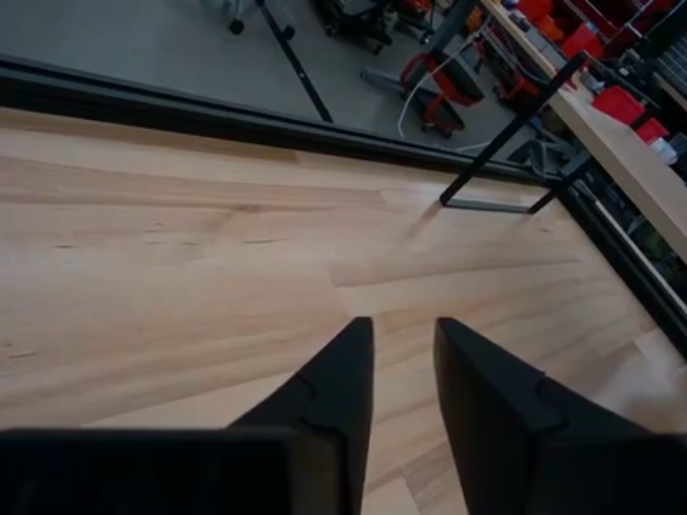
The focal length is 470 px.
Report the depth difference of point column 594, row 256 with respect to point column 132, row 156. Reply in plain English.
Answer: The camera's distance to point column 594, row 256 is greater than its distance to point column 132, row 156 by 34.9 cm.
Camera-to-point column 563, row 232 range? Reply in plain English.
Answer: As far as I can tell, point column 563, row 232 is 61.8 cm from the camera.
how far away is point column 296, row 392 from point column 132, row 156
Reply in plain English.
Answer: A straight line from point column 132, row 156 to point column 296, row 392 would be 25.8 cm long.
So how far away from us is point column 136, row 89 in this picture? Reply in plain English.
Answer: From the lens, point column 136, row 89 is about 30.5 cm away.
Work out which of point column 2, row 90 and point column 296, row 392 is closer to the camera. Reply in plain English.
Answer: Comparing point column 2, row 90 with point column 296, row 392, the nearer to the camera is point column 296, row 392.
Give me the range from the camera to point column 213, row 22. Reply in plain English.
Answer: The range from the camera to point column 213, row 22 is 218.1 cm.
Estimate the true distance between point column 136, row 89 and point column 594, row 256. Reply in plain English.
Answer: Measured in 3D, the distance from point column 136, row 89 to point column 594, row 256 is 59.6 cm.
